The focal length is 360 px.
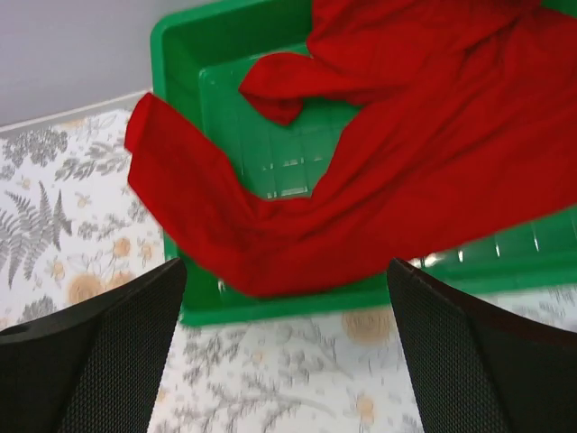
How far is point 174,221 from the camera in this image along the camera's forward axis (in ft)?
0.792

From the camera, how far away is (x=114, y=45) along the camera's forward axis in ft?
1.013

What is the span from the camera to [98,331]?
0.268ft

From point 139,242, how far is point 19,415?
0.284 m

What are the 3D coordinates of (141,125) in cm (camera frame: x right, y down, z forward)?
(-10.8, -7.0, 25.9)

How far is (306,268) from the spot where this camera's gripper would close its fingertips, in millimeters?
113

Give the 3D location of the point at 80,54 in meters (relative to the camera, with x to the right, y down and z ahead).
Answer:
(-0.187, -0.149, 0.315)

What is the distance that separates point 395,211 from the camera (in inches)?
10.49

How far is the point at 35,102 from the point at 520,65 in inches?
17.82

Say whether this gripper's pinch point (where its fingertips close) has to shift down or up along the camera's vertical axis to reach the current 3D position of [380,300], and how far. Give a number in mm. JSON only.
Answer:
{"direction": "down", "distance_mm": 32}

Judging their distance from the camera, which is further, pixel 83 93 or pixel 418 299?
pixel 83 93

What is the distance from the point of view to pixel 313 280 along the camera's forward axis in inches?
10.20

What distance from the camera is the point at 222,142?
0.324 m

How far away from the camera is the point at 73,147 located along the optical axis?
0.359 m

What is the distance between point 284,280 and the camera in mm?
256

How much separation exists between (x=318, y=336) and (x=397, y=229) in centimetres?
10.7

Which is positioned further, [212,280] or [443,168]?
[212,280]

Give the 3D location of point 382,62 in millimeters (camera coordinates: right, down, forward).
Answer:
(74, -124, 278)

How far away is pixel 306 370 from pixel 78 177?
0.287 metres

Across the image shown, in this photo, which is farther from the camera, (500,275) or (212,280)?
(212,280)

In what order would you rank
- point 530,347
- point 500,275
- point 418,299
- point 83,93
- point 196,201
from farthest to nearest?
point 83,93 → point 196,201 → point 500,275 → point 418,299 → point 530,347

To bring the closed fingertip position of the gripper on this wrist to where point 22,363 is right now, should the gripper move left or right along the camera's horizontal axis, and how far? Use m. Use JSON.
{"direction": "left", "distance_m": 0.044}

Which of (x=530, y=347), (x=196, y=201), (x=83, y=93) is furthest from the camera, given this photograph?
(x=83, y=93)

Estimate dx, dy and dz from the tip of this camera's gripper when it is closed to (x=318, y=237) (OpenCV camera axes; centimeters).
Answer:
(2.4, -0.6, 11.6)

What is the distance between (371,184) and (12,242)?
362 mm

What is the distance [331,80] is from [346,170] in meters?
0.071

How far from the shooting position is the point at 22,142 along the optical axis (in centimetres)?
37.3
